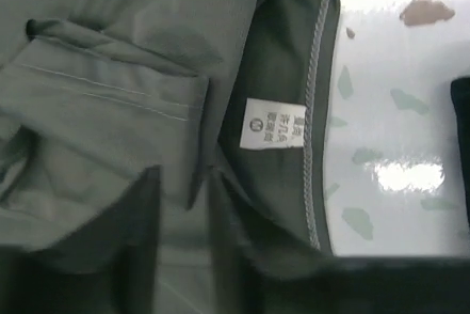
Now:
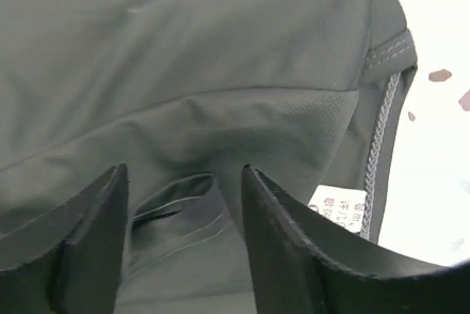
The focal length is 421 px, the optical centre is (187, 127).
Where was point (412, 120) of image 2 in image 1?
[351, 37]
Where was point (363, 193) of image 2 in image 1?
[303, 108]
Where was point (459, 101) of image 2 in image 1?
[401, 17]
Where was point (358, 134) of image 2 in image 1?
[296, 52]
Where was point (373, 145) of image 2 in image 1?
[311, 63]
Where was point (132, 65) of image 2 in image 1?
out of view
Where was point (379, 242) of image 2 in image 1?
[325, 160]
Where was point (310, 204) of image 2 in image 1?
[257, 119]
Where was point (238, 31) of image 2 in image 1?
out of view
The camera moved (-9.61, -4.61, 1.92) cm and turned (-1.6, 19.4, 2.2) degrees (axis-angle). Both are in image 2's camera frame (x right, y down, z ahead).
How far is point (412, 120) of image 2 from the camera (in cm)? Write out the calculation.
Same point in image 1: (351, 37)
Lens distortion: small
Corrected for the turn = (351, 37) rotated by (1.6, -19.4, -2.2) degrees = (198, 28)
Shift in x = 198 - 412 = -214 px
Pixels from centre = 198 - 187 = 11 px
Depth = (focal length * move right - pixels from centre * move ahead) / shift = (421 * (-9.61) - 11 * 1.92) / (-214) = (-4045.81 - 21.12) / (-214) = -4066.93 / (-214) = 19.0 cm
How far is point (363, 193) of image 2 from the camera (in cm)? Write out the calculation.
Same point in image 1: (303, 108)
Lens distortion: small
Corrected for the turn = (303, 108) rotated by (1.6, -19.4, -2.2) degrees = (157, 95)
Shift in x = 157 - 363 = -206 px
Pixels from centre = 157 - 187 = -30 px
Depth = (focal length * move right - pixels from centre * move ahead) / shift = (421 * (-9.61) - (-30) * 1.92) / (-206) = (-4045.81 - (-57.6)) / (-206) = -3988.21 / (-206) = 19.4 cm
